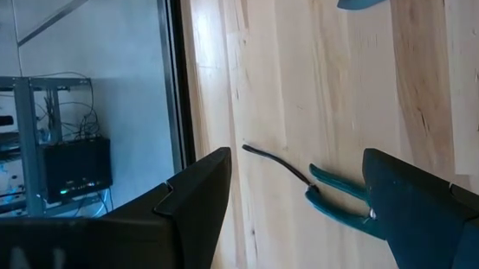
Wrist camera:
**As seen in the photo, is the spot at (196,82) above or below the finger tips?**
above

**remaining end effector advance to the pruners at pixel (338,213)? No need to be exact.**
16 cm

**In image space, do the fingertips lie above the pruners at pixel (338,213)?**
yes

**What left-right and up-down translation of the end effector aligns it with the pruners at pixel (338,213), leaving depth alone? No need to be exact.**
6 cm right, 15 cm down

